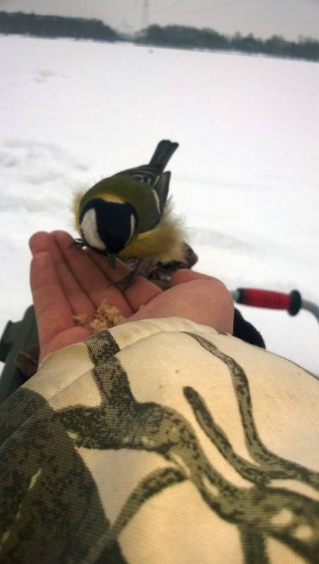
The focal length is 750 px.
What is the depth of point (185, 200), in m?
0.521
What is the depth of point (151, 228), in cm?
42.5
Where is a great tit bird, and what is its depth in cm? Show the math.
Location: (132, 213)
Edges: (98, 252), (177, 144)
Size in the image = √((177 − 98)² + (252 − 144)²) = 134 px
Real size ≈ 7.5 cm
Depth = focal length × real size ÷ size in the image = 750 × 7.5 ÷ 134 = 42.0 cm
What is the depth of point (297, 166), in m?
0.548
